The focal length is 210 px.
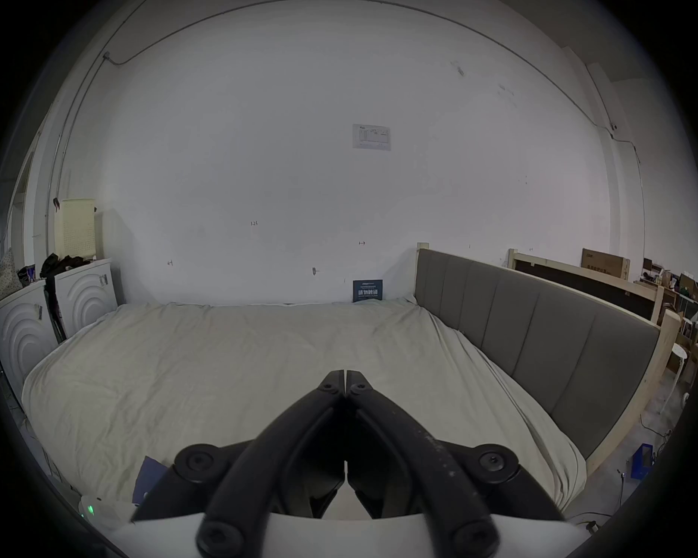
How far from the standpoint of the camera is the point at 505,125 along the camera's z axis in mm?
1071

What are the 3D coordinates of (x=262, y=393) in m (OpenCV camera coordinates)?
(-0.224, 0.296, 0.466)

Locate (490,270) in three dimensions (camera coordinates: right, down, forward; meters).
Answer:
(0.437, -0.027, 0.562)

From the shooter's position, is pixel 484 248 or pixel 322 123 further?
pixel 484 248

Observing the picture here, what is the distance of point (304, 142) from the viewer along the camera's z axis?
1019mm

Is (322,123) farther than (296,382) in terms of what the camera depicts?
Yes

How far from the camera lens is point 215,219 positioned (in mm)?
1055

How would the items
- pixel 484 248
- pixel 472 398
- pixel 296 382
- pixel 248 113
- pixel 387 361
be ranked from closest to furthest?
1. pixel 472 398
2. pixel 296 382
3. pixel 387 361
4. pixel 248 113
5. pixel 484 248

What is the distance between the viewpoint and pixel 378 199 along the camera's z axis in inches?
44.79

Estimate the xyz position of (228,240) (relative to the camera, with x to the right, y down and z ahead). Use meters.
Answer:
(-0.697, -0.226, 1.092)

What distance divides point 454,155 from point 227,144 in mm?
1407

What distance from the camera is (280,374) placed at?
55.0 cm

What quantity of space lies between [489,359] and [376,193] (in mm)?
988

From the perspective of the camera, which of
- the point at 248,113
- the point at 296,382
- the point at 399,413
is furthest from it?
the point at 248,113

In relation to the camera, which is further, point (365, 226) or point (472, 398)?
point (365, 226)

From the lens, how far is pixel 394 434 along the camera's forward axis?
5.6 centimetres

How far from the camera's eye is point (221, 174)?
99.8 cm

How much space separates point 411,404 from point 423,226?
1026 millimetres

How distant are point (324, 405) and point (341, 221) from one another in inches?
44.53

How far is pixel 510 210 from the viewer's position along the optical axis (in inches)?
48.45

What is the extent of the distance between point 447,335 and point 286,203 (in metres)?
1.015

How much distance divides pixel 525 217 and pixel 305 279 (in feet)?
5.689

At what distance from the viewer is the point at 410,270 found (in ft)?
4.091
